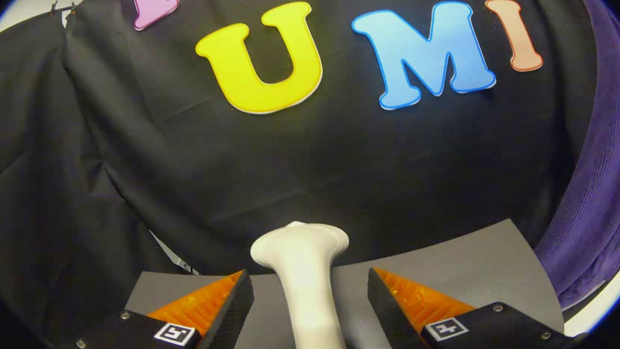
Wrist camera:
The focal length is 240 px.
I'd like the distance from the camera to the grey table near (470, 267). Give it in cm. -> ~18.9 centimeters.
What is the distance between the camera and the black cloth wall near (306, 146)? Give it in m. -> ~0.658 meters.
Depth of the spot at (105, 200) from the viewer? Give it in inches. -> ~20.2 inches.
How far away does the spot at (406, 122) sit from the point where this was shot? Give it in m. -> ~0.610 meters.
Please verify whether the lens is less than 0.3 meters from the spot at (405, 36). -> No.
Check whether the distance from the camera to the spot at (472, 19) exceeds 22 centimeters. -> Yes.
